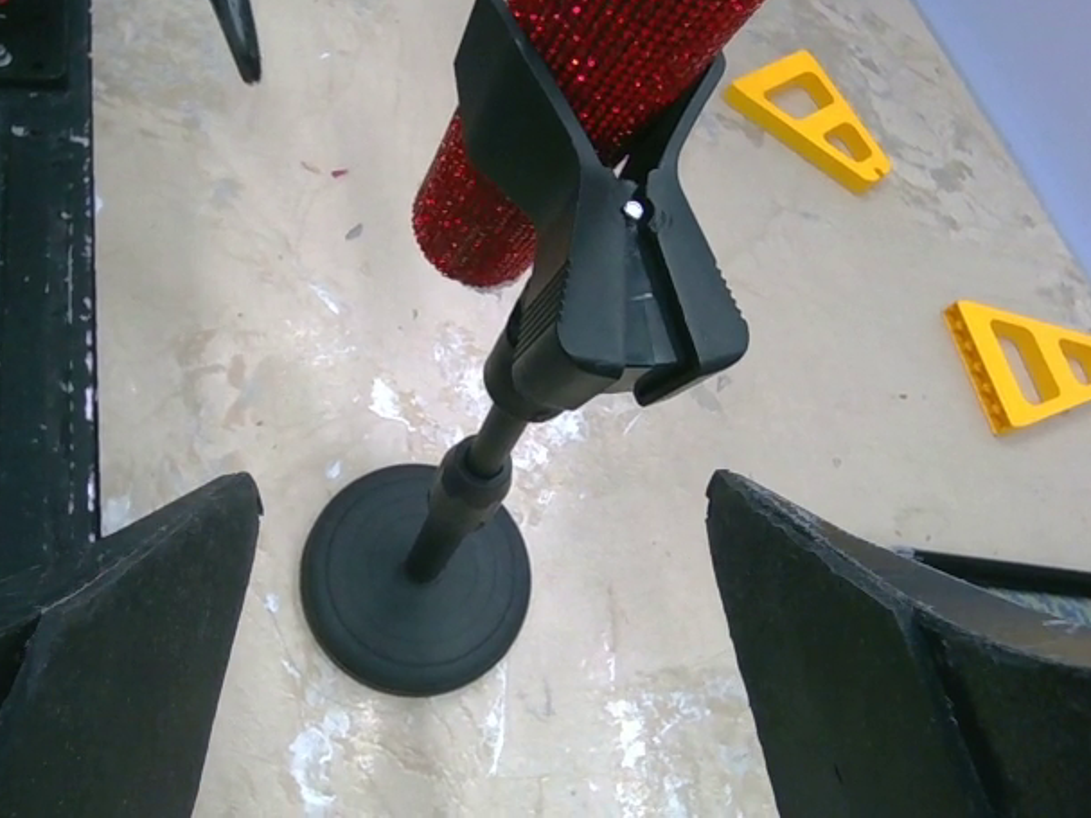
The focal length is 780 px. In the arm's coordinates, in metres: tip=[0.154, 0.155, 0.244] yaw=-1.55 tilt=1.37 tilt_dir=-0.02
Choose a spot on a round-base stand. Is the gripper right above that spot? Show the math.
Round-base stand: at (417, 637)
Going straight down, the gripper lands at: (366, 726)
Gap right in the image ≈ 0.019 m
Gap up in the image ≈ 0.036 m
Image right, in the arm's axes = (cos(yaw), sin(yaw)) = (cos(-1.55), sin(-1.55)) = (0.021, -1.000)
Image up, in the arm's axes = (-sin(yaw), cos(yaw)) = (1.000, 0.021)
Move = gap right × image right + gap up × image up = 0.019 × (0.021, -1.000) + 0.036 × (1.000, 0.021) = (0.036, -0.018) m
New position = tip + move = (0.154, 0.155) + (0.036, -0.018) = (0.190, 0.137) m
Length of the move = √(0.036² + (-0.018)²) = 0.040 m
Lined up (within 0.02 m)? 0.040 ≥ 0.02, so no
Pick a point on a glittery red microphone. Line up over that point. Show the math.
Glittery red microphone: at (628, 18)
Going straight down, the gripper lands at: (366, 726)
Gap right in the image ≈ 0.010 m
Gap up in the image ≈ 0.062 m
Image right, in the arm's axes = (cos(yaw), sin(yaw)) = (cos(-1.55), sin(-1.55)) = (0.021, -1.000)
Image up, in the arm's axes = (-sin(yaw), cos(yaw)) = (1.000, 0.021)
Move = gap right × image right + gap up × image up = 0.010 × (0.021, -1.000) + 0.062 × (1.000, 0.021) = (0.062, -0.009) m
New position = tip + move = (0.154, 0.155) + (0.062, -0.009) = (0.216, 0.146) m
Length of the move = √(0.062² + (-0.009)²) = 0.063 m
Lined up already (within 0.02 m)? 0.063 ≥ 0.02, so no
